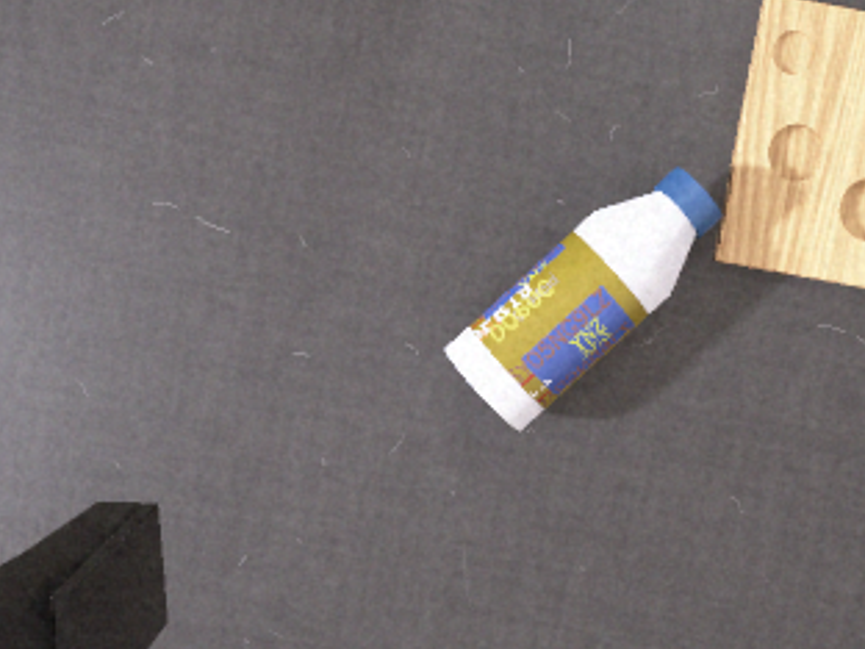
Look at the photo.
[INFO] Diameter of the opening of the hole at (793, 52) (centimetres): 2
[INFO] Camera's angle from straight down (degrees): 6
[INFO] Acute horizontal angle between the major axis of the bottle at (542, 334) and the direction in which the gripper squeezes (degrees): 43
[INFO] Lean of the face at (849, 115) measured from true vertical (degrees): 90
